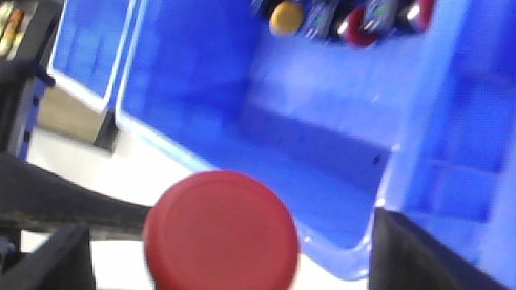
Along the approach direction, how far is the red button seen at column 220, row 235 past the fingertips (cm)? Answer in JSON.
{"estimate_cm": 0.9}
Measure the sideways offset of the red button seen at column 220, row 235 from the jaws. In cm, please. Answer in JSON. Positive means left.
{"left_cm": 0.3}
